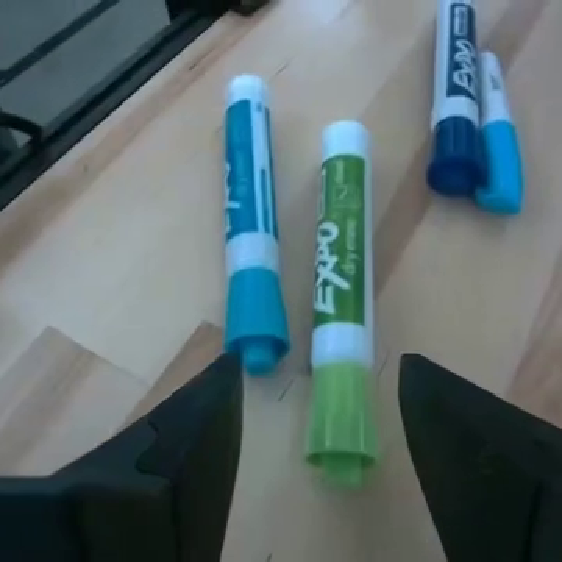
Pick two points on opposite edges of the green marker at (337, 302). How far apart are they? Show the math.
Real size: about 1.6 cm
Opposite edges: (313, 302), (372, 302)
Apparent size = 372 - 313 = 59 px
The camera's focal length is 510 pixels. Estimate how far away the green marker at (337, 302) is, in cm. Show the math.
Distance from the camera = focal length * real size / apparent size = 510 * 1.6 / 59 = 13.8 cm
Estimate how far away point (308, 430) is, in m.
0.123
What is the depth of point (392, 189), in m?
0.181
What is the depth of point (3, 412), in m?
0.144
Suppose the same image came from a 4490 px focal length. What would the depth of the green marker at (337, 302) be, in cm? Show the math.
Distance from the camera = focal length * real size / apparent size = 4490 * 1.6 / 59 = 121.8 cm
